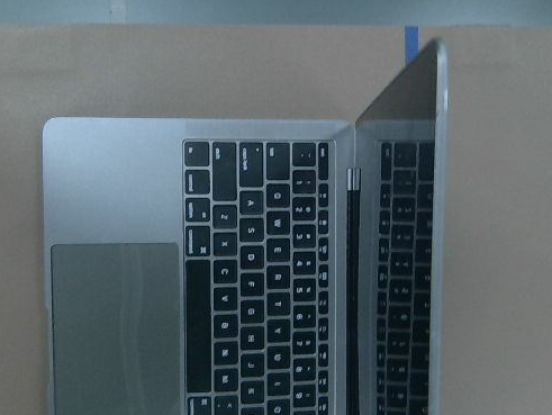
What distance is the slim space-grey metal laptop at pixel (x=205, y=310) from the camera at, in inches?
14.5in

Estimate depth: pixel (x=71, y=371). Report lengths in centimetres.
36.4cm

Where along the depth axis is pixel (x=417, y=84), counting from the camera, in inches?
9.0in

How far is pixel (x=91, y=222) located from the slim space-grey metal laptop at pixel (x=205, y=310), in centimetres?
10.0cm

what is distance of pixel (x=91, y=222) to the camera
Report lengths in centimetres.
36.3cm

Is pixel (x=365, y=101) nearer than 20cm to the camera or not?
No

